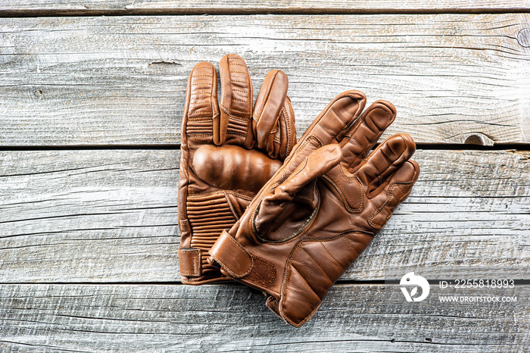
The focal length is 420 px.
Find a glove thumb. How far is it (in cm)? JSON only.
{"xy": [294, 194], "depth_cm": 39.3}
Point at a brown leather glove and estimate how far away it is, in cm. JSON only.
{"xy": [320, 207], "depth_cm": 43.3}
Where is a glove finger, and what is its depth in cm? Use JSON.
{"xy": [234, 104], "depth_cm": 44.5}
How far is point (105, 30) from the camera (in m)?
0.491
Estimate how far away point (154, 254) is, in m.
0.478
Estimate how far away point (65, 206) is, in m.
0.481
